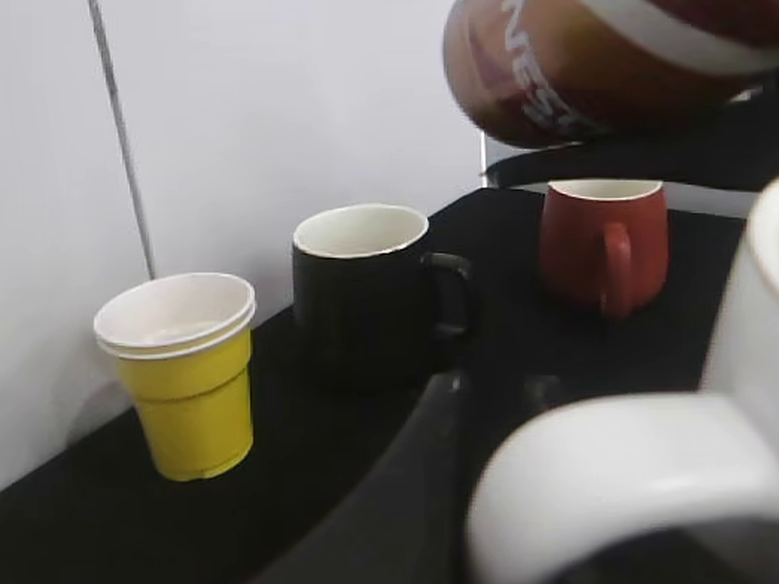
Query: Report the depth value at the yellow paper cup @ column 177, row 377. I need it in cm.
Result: 34.0 cm.
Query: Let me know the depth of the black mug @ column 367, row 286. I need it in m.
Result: 0.413 m from the camera.
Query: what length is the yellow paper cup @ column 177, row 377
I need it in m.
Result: I'd put the yellow paper cup @ column 177, row 377 at 0.104 m.
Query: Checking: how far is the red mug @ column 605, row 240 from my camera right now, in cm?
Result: Approximately 48.2 cm.
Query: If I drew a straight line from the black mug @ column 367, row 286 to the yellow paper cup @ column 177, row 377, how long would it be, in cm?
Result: Around 11.1 cm, point to point.
